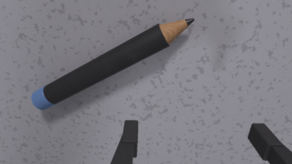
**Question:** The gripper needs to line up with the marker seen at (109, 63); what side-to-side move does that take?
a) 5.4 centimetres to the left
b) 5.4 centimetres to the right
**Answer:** a) 5.4 centimetres to the left

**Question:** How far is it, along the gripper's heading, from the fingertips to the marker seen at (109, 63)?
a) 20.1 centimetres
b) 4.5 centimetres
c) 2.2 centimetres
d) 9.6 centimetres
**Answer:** b) 4.5 centimetres

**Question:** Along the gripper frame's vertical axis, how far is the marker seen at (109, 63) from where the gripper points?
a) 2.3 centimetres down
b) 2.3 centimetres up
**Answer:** b) 2.3 centimetres up

